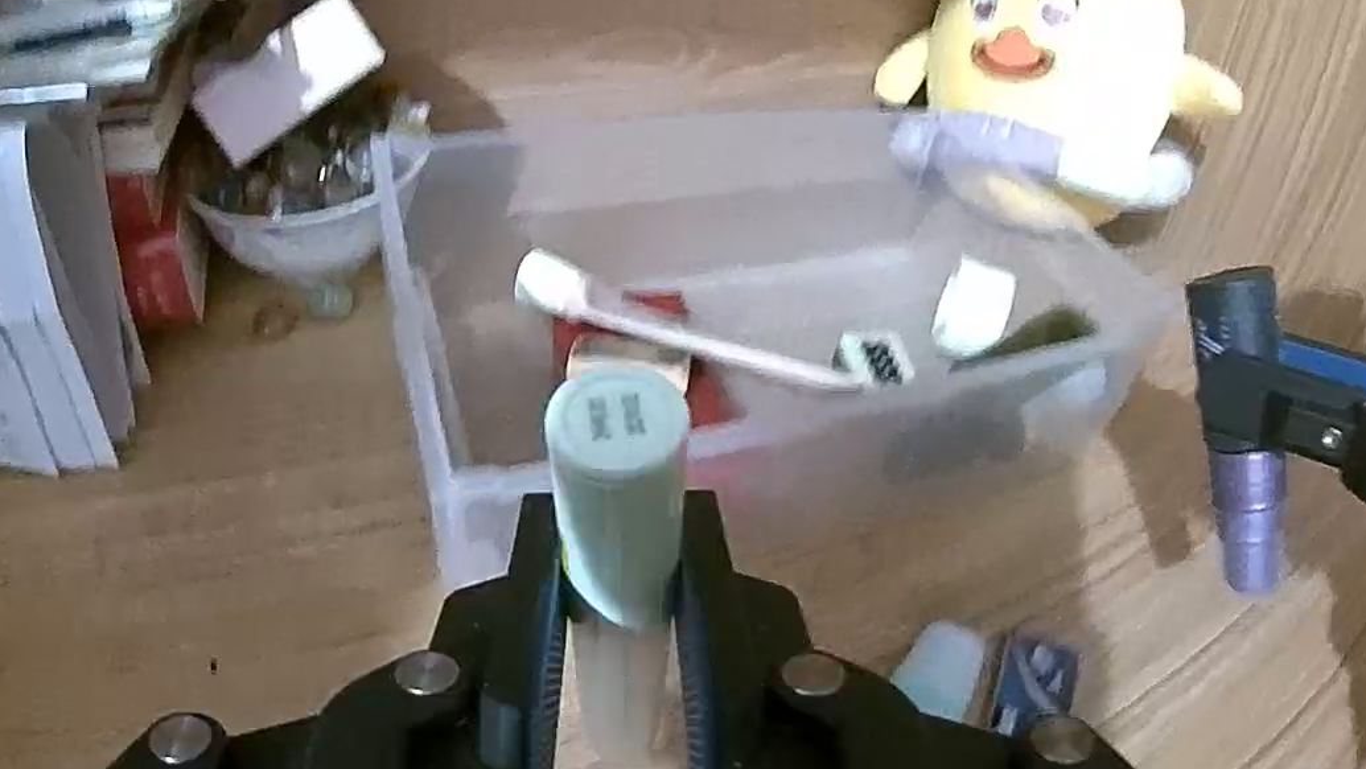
Is the white cap located at (620, 422) nearer the camera than the yellow chick plush, or is it the reverse?
The closer one is the white cap.
Jaw opening for the white cap located at (620, 422) in millimeters?
Something like 14 mm.
